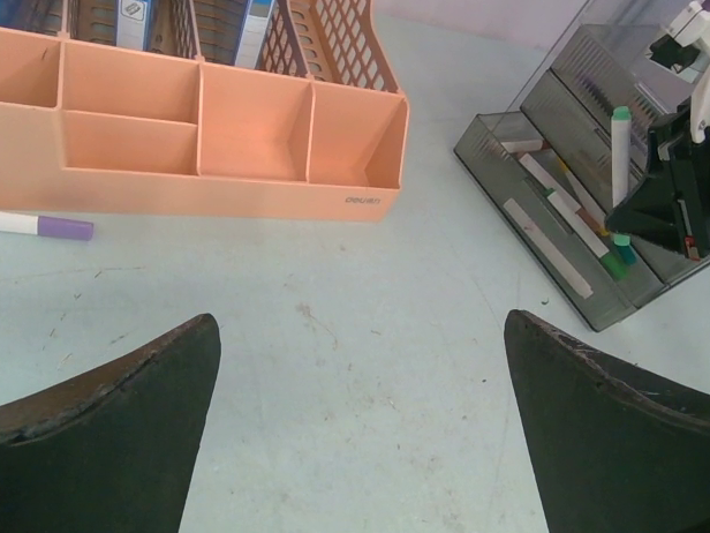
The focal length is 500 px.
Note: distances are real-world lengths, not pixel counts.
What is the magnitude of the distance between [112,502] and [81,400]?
2.0cm

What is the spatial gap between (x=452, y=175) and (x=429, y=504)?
0.327 m

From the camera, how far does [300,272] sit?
0.378 m

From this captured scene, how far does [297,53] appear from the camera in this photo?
0.390 metres

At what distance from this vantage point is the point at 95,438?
83 millimetres

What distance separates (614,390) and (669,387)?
1.1cm

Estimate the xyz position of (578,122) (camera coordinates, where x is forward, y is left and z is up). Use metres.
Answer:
(0.486, -0.222, 0.143)

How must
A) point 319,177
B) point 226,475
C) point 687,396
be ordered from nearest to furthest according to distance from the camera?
point 687,396 < point 226,475 < point 319,177

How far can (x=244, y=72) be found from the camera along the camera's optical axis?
1.137ft

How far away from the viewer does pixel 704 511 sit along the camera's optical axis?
62mm

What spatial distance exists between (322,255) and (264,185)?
2.85 inches

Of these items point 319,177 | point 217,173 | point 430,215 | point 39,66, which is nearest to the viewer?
point 39,66

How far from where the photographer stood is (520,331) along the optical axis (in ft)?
0.444

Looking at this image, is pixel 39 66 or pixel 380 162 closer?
pixel 39 66

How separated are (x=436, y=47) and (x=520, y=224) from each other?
31.8 cm

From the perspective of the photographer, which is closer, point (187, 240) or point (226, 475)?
point (226, 475)

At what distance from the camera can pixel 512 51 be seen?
759 millimetres

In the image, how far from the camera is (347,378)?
13.49 inches

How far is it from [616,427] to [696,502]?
0.021 meters

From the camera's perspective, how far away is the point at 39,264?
30.8 cm

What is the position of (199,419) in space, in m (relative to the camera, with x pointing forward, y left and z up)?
(0.132, 0.041, -0.041)

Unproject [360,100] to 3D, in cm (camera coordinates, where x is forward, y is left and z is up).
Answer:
(39.5, -0.4, 13.2)

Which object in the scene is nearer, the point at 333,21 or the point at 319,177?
the point at 319,177
